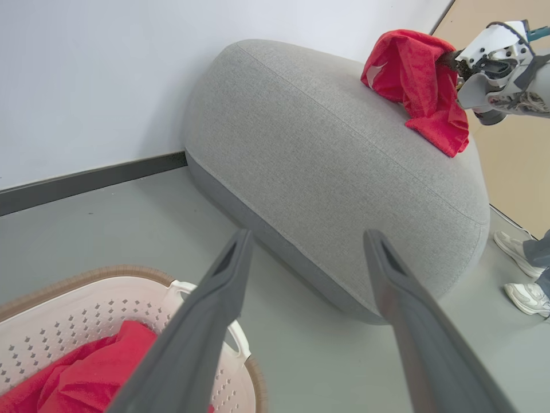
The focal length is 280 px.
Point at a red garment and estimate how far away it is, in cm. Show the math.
Location: (403, 75)
Edges: (374, 47), (463, 110)
Span in the image = √((463 − 374)² + (110 − 47)²) = 109 px
Real span ≈ 17.6 cm
Distance = focal length × real span ÷ span in the image = 280 × 17.6 ÷ 109 = 45.2 cm
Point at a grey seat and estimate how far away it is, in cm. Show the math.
Location: (309, 161)
Edges: (201, 78), (468, 270)
Span in the image = √((468 − 201)² + (270 − 78)²) = 329 px
Real span ≈ 52.4 cm
Distance = focal length × real span ÷ span in the image = 280 × 52.4 ÷ 329 = 44.6 cm
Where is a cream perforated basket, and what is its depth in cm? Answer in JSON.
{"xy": [8, 343], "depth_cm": 22.2}
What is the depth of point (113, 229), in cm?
47.3
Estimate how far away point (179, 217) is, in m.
0.558
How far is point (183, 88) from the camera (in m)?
0.519
